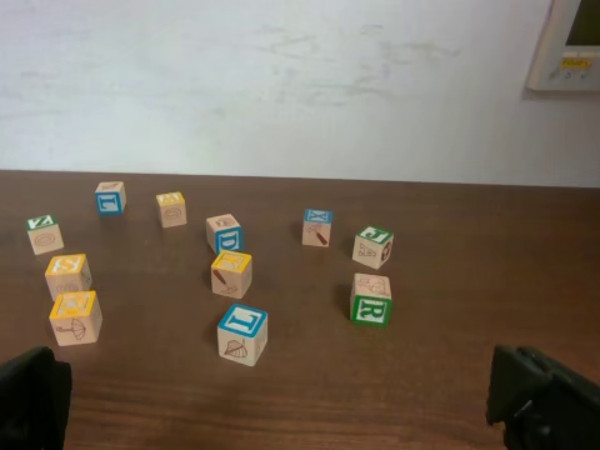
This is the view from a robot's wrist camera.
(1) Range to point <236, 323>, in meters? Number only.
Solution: 0.305
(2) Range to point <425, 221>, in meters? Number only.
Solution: 0.538
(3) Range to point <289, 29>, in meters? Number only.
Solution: 0.541
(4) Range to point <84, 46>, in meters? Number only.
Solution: 0.526
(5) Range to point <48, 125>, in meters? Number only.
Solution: 0.575
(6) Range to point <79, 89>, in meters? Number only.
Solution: 0.552
